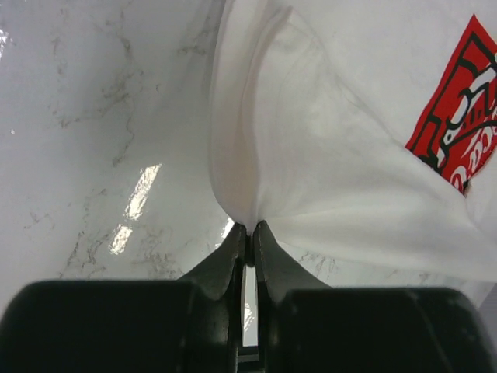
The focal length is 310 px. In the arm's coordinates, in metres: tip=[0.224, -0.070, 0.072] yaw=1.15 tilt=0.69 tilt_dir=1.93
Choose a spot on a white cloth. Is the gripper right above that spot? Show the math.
White cloth: pixel (309, 161)
Going straight down, the gripper lands at: (201, 182)
Offset right in the picture ≈ 0.082 m
Offset up in the picture ≈ 0.004 m
Picture right, in the arm's axes = (cos(yaw), sin(yaw)) = (cos(1.15), sin(1.15)) = (0.408, 0.913)
Picture up, in the arm's axes = (-sin(yaw), cos(yaw)) = (-0.913, 0.408)
Move = offset right × picture right + offset up × picture up = 0.082 × (0.408, 0.913) + 0.004 × (-0.913, 0.408) = (0.030, 0.076) m
New position = tip + move = (0.224, -0.070) + (0.030, 0.076) = (0.254, 0.006) m
Distance to move = √(0.030² + 0.076²) = 0.082 m
Lined up (within 0.02 m)? 0.082 ≥ 0.02, so no
